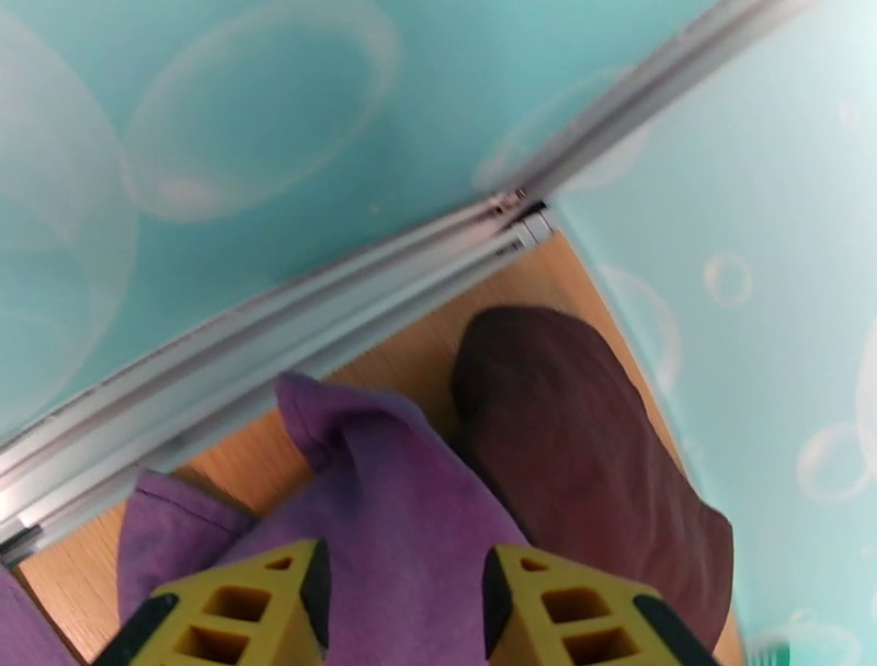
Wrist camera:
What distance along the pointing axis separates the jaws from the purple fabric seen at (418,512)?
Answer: ~0.063 m
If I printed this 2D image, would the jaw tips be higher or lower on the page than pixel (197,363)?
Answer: lower
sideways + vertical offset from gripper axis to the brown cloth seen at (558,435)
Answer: 0.067 m right and 0.051 m down
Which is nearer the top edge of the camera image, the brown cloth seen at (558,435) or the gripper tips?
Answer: the brown cloth seen at (558,435)
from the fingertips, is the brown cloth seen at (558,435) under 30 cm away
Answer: yes
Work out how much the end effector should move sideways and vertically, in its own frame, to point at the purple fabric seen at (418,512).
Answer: 0.001 m right and 0.055 m down
